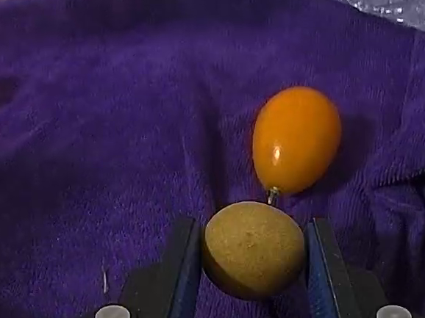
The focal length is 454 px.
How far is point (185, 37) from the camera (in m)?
0.251
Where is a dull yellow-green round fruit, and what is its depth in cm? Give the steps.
Position in the image: (253, 249)
Endpoints: (254, 201), (254, 300)
Apparent span = 300 - 201 = 99 px
Real span ≈ 2.5 cm
Depth = focal length * real span / apparent span = 454 * 2.5 / 99 = 11.5 cm
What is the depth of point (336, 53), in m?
0.213
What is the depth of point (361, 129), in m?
0.182
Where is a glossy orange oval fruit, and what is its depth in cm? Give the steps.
Position in the image: (296, 139)
Endpoints: (296, 86), (296, 194)
Apparent span = 194 - 86 = 108 px
Real span ≈ 3.9 cm
Depth = focal length * real span / apparent span = 454 * 3.9 / 108 = 16.4 cm
